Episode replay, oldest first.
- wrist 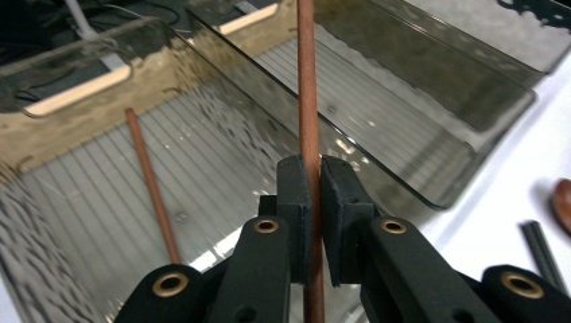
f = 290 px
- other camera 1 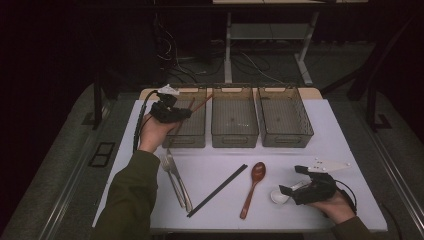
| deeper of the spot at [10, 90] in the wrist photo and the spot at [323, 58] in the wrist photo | spot at [323, 58] in the wrist photo |
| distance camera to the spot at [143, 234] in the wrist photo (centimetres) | 21.5 |
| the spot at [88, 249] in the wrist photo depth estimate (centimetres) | 20.7 |
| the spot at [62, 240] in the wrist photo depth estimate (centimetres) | 20.8 |
